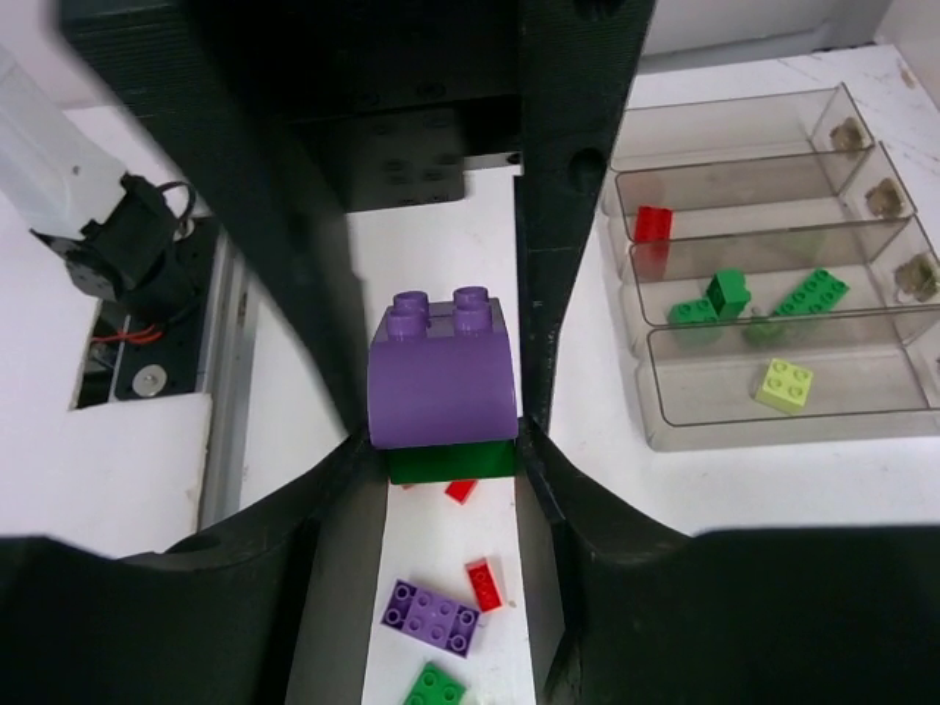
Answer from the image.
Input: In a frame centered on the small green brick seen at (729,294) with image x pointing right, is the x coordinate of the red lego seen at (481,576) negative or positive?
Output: Negative.
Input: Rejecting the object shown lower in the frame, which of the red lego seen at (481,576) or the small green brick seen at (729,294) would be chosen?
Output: The small green brick.
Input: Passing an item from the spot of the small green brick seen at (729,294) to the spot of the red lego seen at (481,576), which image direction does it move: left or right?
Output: Left.
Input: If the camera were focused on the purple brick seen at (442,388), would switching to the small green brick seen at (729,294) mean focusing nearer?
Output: No.
